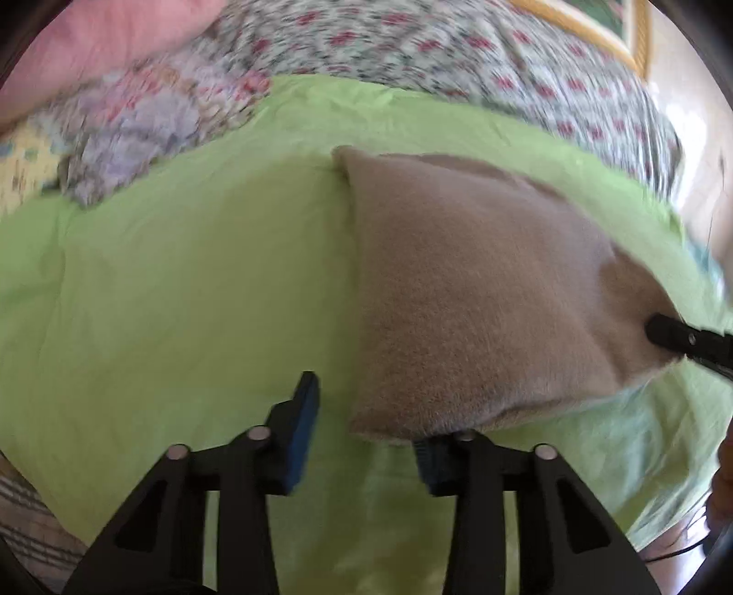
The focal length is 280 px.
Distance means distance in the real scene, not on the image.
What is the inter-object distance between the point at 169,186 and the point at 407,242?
1.001ft

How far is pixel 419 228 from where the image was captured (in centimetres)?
12.8

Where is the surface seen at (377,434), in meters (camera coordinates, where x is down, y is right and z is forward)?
(0.044, 0.006, 0.092)

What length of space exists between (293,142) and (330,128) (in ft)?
0.298

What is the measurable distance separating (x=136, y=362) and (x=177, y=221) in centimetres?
14.7

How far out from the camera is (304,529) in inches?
3.45

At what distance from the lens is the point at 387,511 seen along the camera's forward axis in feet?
0.311

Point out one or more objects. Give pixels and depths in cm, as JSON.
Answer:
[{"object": "beige knitted garment", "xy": [472, 293], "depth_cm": 10.4}, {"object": "green bed sheet", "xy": [183, 284], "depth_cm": 16.4}]

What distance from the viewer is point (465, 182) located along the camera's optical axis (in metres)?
0.169

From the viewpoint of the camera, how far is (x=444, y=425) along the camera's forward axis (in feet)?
0.267

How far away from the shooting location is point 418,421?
0.272ft

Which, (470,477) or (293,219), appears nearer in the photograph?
(470,477)

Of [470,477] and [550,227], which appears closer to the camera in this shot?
[470,477]

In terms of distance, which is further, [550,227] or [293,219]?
[293,219]

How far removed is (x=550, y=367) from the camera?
0.090 m

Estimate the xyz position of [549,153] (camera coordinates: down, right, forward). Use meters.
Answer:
(-0.339, 0.412, 0.449)

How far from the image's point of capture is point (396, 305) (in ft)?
0.365
